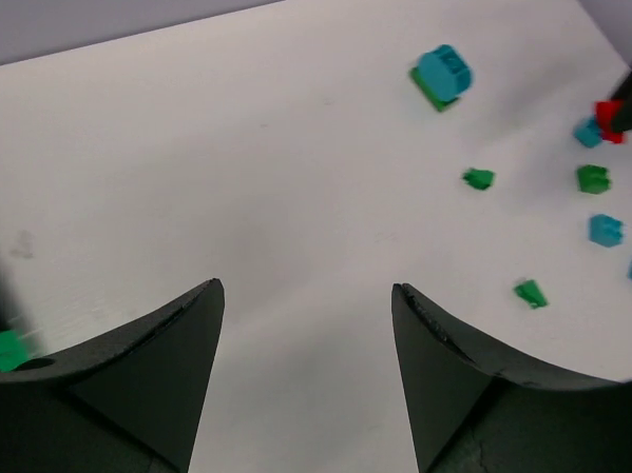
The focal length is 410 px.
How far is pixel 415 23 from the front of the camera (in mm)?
549

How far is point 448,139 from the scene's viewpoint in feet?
1.639

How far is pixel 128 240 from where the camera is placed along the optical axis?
0.363 metres

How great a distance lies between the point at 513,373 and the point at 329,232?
34.9cm

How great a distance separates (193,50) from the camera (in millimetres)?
443

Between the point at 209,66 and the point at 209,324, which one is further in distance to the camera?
the point at 209,66

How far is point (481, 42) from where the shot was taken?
574 mm

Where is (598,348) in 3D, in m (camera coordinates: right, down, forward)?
(0.325, 0.129, 0.463)

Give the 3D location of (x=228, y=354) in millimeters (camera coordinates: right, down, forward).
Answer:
(-75, 102, 355)

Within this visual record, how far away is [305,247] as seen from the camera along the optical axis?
40.6 centimetres

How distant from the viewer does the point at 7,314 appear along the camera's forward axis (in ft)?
1.052

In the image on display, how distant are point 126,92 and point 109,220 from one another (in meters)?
0.135

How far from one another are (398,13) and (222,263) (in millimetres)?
413

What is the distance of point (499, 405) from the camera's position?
59 mm

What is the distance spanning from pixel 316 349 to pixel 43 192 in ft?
0.903

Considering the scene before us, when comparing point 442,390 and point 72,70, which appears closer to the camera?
point 442,390

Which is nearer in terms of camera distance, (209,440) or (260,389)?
(209,440)

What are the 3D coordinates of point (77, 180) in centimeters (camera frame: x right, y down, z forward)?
(-21.2, -5.0, 36.8)

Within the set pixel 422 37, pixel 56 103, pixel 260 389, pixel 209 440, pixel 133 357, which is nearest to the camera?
pixel 133 357

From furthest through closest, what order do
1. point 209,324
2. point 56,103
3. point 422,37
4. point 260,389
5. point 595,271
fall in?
point 422,37 > point 595,271 > point 56,103 > point 260,389 > point 209,324

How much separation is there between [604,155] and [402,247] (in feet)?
1.192

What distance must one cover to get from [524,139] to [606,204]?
0.141 metres

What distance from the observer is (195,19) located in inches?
17.96
